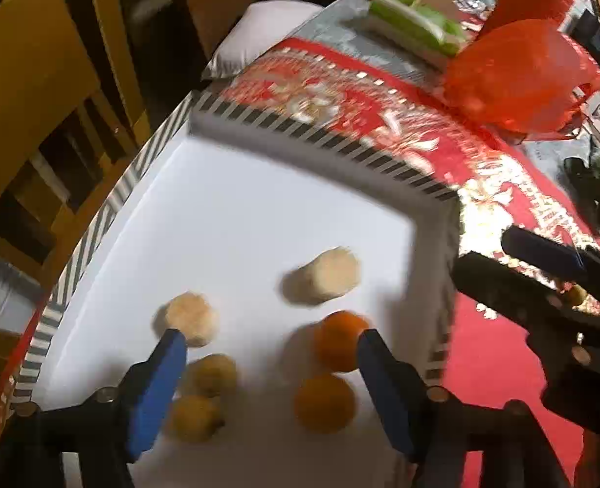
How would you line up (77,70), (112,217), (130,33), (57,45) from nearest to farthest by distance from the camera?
(112,217), (57,45), (77,70), (130,33)

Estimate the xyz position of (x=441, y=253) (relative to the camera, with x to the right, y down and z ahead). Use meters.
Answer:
(0.104, 0.006, 0.204)

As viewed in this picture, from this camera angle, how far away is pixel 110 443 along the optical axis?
5.0 cm

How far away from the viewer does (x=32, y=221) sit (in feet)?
1.482

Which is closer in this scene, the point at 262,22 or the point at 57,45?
the point at 57,45

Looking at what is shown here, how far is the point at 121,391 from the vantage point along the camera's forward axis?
0.226ft

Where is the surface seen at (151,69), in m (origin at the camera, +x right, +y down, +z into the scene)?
(-0.378, -0.469, 0.626)

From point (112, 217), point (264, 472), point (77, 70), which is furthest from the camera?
point (77, 70)

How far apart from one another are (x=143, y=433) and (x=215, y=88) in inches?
29.53

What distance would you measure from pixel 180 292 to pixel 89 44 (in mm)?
611

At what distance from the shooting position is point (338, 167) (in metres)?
0.224

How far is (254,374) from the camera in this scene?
164mm

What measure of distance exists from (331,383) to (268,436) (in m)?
0.052

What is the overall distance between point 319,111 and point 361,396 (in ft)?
0.792

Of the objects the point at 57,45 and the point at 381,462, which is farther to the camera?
the point at 57,45

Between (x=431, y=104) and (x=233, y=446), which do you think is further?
(x=431, y=104)

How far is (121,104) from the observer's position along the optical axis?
1.921ft

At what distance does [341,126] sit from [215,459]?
0.280 meters

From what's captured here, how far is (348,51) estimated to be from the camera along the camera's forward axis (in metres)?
0.340

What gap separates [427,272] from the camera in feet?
0.678

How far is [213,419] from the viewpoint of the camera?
0.132 metres

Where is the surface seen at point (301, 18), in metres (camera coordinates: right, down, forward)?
(0.019, -0.581, 0.616)

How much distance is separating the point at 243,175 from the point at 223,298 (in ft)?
0.307
